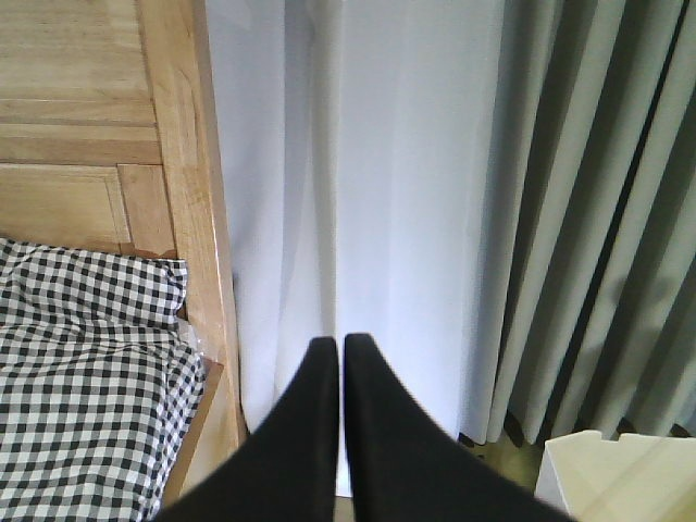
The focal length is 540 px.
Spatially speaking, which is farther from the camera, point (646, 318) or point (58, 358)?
point (646, 318)

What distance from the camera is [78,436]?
0.598 metres

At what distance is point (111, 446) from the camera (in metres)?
0.591

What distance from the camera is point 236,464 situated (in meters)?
0.071

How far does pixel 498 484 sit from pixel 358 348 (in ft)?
0.153

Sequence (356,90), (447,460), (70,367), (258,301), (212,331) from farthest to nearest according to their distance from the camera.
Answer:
(258,301)
(212,331)
(356,90)
(70,367)
(447,460)

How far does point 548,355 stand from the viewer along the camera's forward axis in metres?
1.093

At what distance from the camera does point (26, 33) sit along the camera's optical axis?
26.11 inches

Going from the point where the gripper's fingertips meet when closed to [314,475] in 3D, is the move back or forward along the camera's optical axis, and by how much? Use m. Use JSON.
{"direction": "back", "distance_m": 0.053}

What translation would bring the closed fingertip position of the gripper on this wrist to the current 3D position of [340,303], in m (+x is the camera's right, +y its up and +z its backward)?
(0.008, -0.077, -0.744)

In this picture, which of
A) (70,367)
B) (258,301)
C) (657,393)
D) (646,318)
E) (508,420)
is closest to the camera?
(70,367)

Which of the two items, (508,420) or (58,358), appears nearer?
(58,358)

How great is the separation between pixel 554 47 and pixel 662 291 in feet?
1.664

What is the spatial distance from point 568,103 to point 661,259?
364 mm

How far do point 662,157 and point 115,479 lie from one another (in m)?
0.900

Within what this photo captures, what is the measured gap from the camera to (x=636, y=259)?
3.417 ft

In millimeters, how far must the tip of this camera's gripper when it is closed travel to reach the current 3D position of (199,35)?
641

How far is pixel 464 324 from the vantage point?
91.0 cm

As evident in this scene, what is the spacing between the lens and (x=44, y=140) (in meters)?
0.729

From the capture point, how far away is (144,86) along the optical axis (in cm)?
68.5

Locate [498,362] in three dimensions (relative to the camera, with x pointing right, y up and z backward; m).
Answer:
(0.336, -0.259, -1.116)

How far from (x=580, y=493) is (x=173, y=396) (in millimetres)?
562

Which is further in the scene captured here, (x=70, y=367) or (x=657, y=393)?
(x=657, y=393)

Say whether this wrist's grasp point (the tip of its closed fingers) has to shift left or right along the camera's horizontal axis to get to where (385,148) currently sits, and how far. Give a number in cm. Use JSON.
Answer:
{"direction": "right", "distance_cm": 7.4}

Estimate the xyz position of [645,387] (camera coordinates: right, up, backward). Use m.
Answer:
(0.680, -0.331, -1.193)

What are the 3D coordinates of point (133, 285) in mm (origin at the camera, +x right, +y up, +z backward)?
(-291, -69, -777)

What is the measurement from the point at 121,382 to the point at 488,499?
2.181 feet
